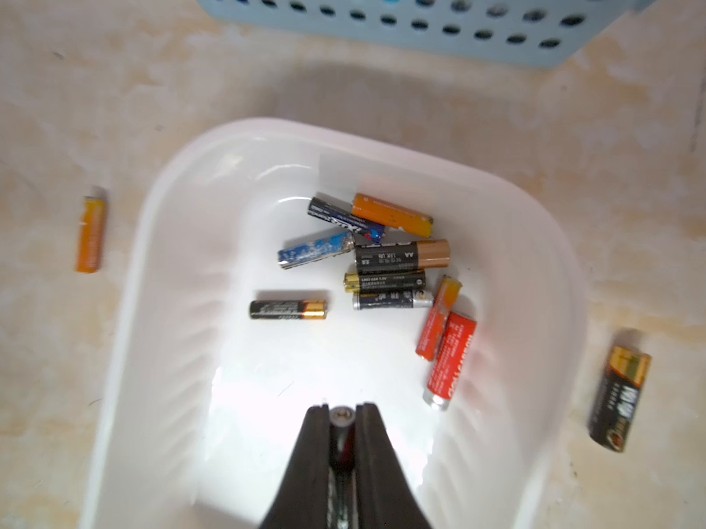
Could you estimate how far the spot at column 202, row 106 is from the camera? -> Around 17.0 cm
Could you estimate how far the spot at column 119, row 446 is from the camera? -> Around 13.4 cm
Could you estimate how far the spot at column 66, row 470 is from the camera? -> Around 19.1 cm
